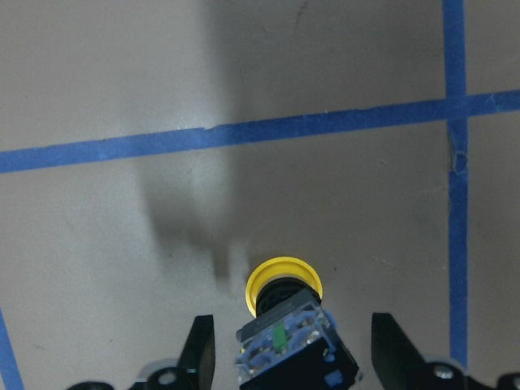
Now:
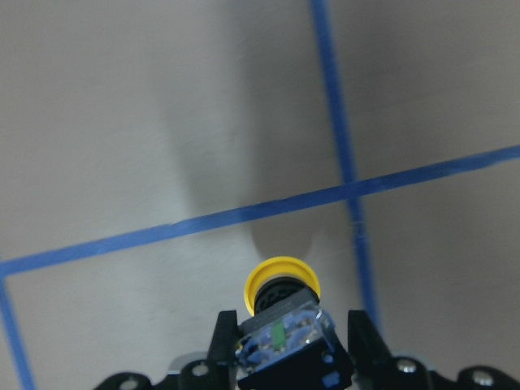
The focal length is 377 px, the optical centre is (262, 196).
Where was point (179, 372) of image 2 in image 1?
on the gripper
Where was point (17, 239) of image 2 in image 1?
[29, 113]
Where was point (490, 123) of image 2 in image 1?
out of view
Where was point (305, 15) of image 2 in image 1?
out of view
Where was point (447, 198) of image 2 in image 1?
out of view
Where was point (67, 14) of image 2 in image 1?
out of view
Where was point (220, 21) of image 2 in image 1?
out of view
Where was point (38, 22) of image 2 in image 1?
out of view
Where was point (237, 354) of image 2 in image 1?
moved
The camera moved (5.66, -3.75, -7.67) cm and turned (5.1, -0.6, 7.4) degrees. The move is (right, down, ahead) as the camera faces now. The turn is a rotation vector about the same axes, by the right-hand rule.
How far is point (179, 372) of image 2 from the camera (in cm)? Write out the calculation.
In image 1: it moves with the camera, so can't triangulate
Estimated depth ≈ 10.9 cm
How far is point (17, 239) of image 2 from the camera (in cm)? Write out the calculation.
In image 1: (29, 113)
Lens distortion: small
Without the rotation = (29, 113) rotated by (-5.1, 0.6, -7.4) degrees = (31, 178)
Disparity in y = 178 − 239 = -61 px
Pixels from centre = 178 − 196 = -18 px
Depth = (focal length × move down − pixels from centre × move ahead) / disparity = (377 × (-3.75) − (-18) × (-7.67)) / (-61) = (-1413.75 − 138.06) / (-61) = -1551.81 / (-61) = 25.4 cm
